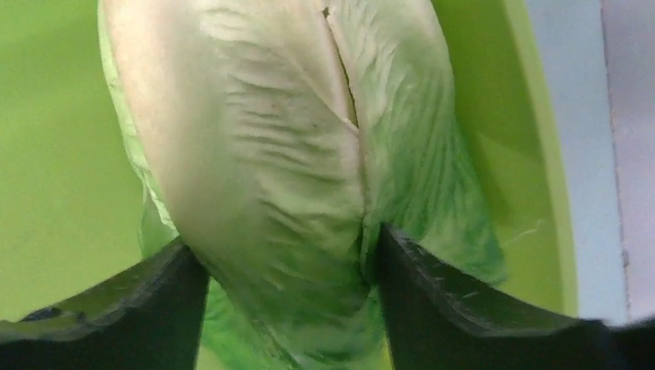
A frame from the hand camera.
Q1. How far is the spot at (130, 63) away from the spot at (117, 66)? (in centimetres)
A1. 0.4 centimetres.

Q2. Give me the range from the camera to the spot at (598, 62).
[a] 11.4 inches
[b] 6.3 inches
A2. a

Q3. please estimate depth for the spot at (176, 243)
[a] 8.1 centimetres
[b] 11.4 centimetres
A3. b

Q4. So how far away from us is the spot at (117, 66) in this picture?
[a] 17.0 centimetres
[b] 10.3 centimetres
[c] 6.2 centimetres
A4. b

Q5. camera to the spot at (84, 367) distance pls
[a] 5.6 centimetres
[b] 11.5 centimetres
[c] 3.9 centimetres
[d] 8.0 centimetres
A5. a

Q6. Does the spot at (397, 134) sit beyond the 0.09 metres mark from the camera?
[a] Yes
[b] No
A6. a

